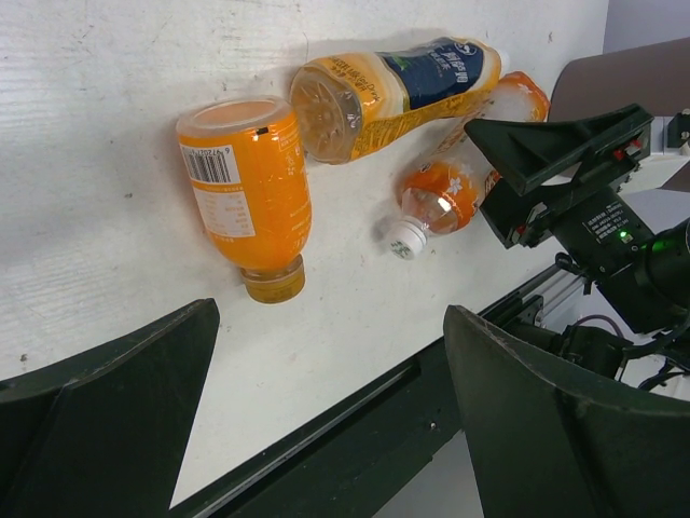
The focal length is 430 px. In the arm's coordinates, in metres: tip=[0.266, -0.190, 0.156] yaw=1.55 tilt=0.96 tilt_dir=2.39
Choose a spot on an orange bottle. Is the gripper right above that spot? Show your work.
Orange bottle: at (240, 146)
Spot straight below the gripper: (172, 251)
Error right in the picture ≈ 0.013 m
Error up in the picture ≈ 0.059 m
Picture right, in the arm's axes = (cos(yaw), sin(yaw)) = (cos(1.55), sin(1.55)) = (0.021, 1.000)
Picture up, in the arm's axes = (-sin(yaw), cos(yaw)) = (-1.000, 0.021)
Move = error right × picture right + error up × picture up = 0.013 × (0.021, 1.000) + 0.059 × (-1.000, 0.021) = (-0.059, 0.014) m
New position = tip + move = (0.266, -0.190) + (-0.059, 0.014) = (0.207, -0.176) m
Length of the move = √((-0.059)² + 0.014²) = 0.061 m
Lined up (within 0.02 m)? 0.061 ≥ 0.02, so no
